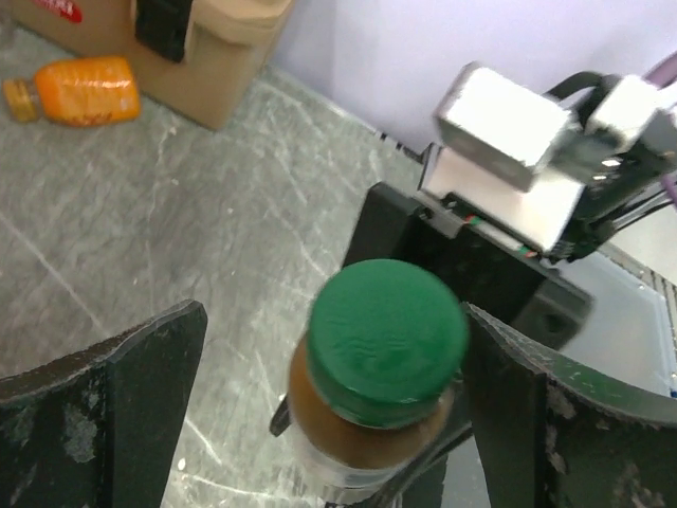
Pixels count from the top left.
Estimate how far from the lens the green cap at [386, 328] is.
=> About 11.0 cm.
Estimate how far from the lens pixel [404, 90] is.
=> About 69.5 cm.
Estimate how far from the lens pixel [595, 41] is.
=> About 56.6 cm.
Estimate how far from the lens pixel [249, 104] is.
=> About 61.8 cm.
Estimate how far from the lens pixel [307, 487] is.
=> About 41.2 cm.
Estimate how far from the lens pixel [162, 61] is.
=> About 48.6 cm.
